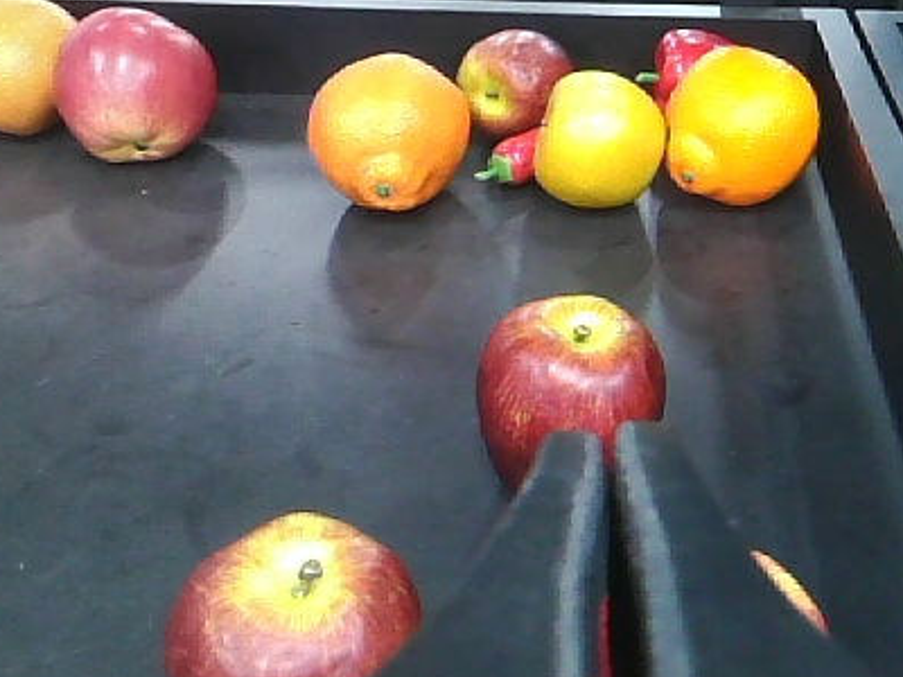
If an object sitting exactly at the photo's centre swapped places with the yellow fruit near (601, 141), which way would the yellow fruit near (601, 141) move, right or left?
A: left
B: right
A
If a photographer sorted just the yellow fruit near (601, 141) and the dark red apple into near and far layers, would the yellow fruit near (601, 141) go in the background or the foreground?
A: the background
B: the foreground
A
